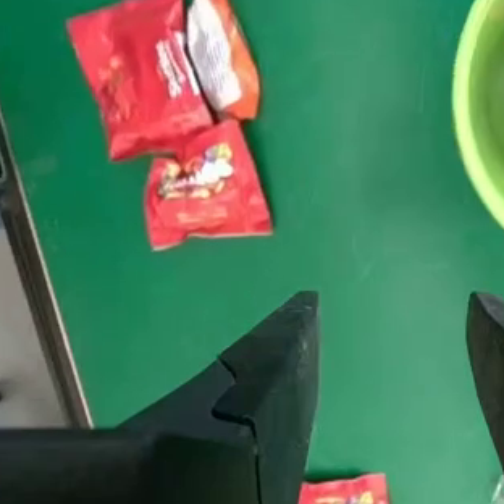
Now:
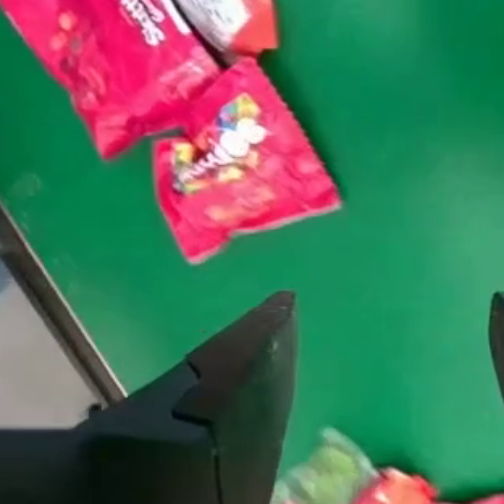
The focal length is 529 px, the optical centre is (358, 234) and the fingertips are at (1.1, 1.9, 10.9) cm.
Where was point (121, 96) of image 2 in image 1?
[140, 122]
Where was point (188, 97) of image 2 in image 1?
[186, 134]
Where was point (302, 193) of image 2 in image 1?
[246, 218]
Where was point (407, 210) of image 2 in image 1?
[317, 246]
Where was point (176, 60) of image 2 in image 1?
[185, 109]
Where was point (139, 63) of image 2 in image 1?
[159, 105]
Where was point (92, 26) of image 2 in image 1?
[133, 72]
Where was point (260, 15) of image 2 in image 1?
[249, 96]
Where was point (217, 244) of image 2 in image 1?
[177, 240]
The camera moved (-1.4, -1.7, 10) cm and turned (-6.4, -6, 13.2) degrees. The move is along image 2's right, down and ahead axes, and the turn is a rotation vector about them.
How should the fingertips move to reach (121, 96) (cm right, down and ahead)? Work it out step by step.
In image 1: (140, 122)
Lens distortion: small
Without the rotation = (140, 122) rotated by (6.4, 6, -13.2) degrees = (172, 111)
Disparity in x = 172 - 121 = 51 px
Pixels from centre = 172 - 358 = -186 px
Depth = (focal length * move right - pixels from centre * move ahead) / disparity = (529 * (-1.4) - (-186) * 10) / 51 = (-740.6 - (-1860)) / 51 = 1119.4 / 51 = 21.9 cm
Right of the camera = (x - centre x) * depth / focal length = (121 - 358) * 21.9 / 529 = -9.8 cm
Down from the camera = (y - centre y) * depth / focal length = (96 - 234) * 21.9 / 529 = -5.7 cm
Offset = (right, down, depth) - fingertips = (-9.8, -5.7, 21.9) - (1.1, 1.9, 10.9) = (-10.9, -7.6, 11.0) cm
Between the fingers? no
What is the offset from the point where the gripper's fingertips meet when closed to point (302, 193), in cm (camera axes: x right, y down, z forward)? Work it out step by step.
In image 1: (246, 218)
Lens distortion: small, but there's too little parallax to triangulate reliably
Depth by eye: about 23.0 cm
Right of the camera = (x - centre x) * depth / focal length = (302 - 358) * 23.0 / 529 = -2.4 cm
Down from the camera = (y - centre y) * depth / focal length = (193 - 234) * 23.0 / 529 = -1.8 cm
Offset = (right, down, depth) - fingertips = (-2.4, -1.8, 23.0) - (1.1, 1.9, 10.9) = (-3.5, -3.7, 12.1) cm
Between the fingers? no
